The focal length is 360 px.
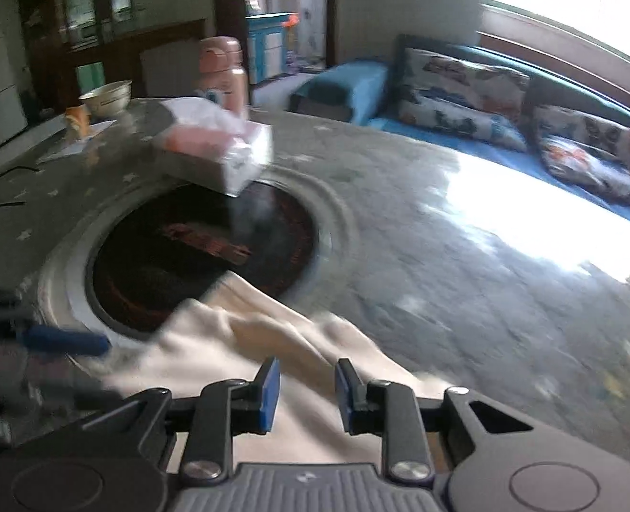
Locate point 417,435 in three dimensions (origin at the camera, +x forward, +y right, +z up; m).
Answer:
(0.065, 0.022, -0.037)

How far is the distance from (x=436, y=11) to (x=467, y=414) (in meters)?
2.013

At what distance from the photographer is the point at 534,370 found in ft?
0.734

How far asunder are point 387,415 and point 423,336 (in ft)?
0.613

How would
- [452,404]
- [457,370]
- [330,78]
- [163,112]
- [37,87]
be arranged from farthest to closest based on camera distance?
[37,87] → [330,78] → [163,112] → [457,370] → [452,404]

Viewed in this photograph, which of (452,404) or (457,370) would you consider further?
(457,370)

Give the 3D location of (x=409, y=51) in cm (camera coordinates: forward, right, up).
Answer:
(149.6, 46.5, 101.6)

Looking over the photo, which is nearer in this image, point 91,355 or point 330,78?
point 91,355

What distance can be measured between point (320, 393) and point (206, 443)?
0.463 ft

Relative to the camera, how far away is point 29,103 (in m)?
2.809

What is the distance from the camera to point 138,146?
1.662 ft

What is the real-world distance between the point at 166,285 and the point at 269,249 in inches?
3.90

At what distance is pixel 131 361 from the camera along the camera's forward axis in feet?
0.746

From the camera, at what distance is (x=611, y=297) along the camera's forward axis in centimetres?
27.8

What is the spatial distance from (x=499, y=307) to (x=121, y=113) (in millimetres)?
789

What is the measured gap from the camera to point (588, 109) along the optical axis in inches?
49.65

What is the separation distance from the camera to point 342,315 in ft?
0.867

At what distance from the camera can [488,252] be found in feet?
1.064

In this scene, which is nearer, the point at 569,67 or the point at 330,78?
the point at 330,78

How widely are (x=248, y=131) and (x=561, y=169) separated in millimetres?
1380

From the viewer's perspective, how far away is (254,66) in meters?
2.801

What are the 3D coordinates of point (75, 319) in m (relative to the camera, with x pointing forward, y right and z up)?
(0.254, -0.209, -0.052)

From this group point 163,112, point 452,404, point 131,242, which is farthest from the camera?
point 163,112
